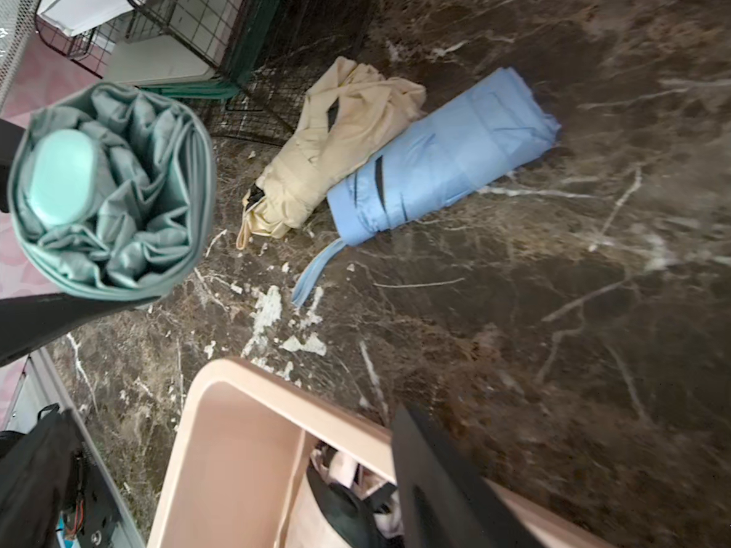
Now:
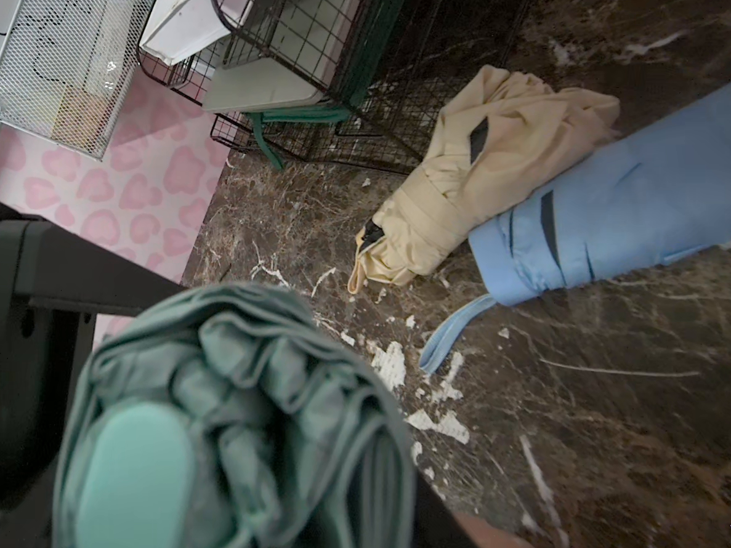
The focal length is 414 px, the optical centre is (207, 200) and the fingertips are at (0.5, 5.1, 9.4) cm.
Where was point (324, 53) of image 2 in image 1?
[215, 35]
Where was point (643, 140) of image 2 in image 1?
[436, 117]
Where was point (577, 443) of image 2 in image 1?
[394, 339]
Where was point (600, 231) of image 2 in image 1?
[410, 184]
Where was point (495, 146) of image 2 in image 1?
[343, 120]
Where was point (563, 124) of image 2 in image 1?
[388, 104]
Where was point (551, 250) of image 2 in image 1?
[380, 200]
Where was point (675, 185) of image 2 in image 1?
[452, 149]
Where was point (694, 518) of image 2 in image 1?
[457, 374]
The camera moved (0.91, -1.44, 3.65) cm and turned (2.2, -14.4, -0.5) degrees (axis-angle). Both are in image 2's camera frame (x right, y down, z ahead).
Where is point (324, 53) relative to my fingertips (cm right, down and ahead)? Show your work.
Same point in image 1: (215, 35)
Lens distortion: small
With the camera's turn undone = (215, 35) rotated by (-2.2, 14.4, 0.5) degrees = (322, 48)
Disparity in y = 48 - 53 = -5 px, too small to triangulate
Depth: about 27.6 cm
Right of the camera: about 7.8 cm
Down from the camera: about -9.2 cm
Offset = (right, down, depth) - fingertips = (7.8, -9.2, 27.6) - (0.5, 5.1, 9.4) = (7.3, -14.3, 18.2) cm
Would the fingertips close on that exact spot? no
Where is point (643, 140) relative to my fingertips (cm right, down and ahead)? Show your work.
Same point in image 1: (436, 117)
Lens distortion: small
With the camera's turn undone = (436, 117) rotated by (-2.2, 14.4, 0.5) degrees = (596, 121)
Disparity in x = 596 - 643 = -47 px
Pixels from centre = 596 - 207 = 389 px
Depth = (focal length * move right - pixels from centre * move ahead) / disparity = (414 * 0.91 - 389 * 3.65) / (-47) = (376.74 - 1419.85) / (-47) = -1043.11 / (-47) = 22.2 cm
Right of the camera: about 23.4 cm
Down from the camera: about -3.0 cm
Offset = (right, down, depth) - fingertips = (23.4, -3.0, 22.2) - (0.5, 5.1, 9.4) = (22.9, -8.1, 12.8) cm
Would the fingertips close on that exact spot? no
